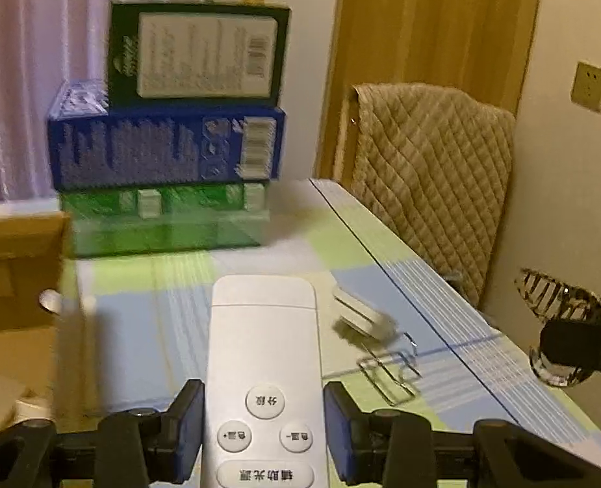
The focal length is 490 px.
> distance from camera to the counter seen at (x=486, y=381)? A rough figure will do. Reply in plain English.
The counter seen at (x=486, y=381) has a depth from the camera of 19 inches.
> Do you think the white plastic plug adapter seen at (x=366, y=316) or the point at (x=145, y=238) is closer to the camera? Reply in plain English.
Comparing how far the white plastic plug adapter seen at (x=366, y=316) and the point at (x=145, y=238) are from the camera, the nearer is the white plastic plug adapter seen at (x=366, y=316).
> what depth is the point at (x=404, y=130) at
A rough figure will do. Reply in plain English.
The camera sees the point at (x=404, y=130) at a depth of 34 inches.
> does the camera sit more than 7.8 inches from the long white plastic remote control seen at (x=262, y=381)
nope
> How far into the scene is the point at (x=19, y=149), counting from the camera? A rough figure will do. Reply in plain English.
The z-distance from the camera to the point at (x=19, y=149) is 54 inches.
> I want to know how far the long white plastic remote control seen at (x=262, y=381) is from the white plastic plug adapter seen at (x=366, y=316). A rough figure will do. Reply in plain English.
Between the long white plastic remote control seen at (x=262, y=381) and the white plastic plug adapter seen at (x=366, y=316), the distance is 13 inches.
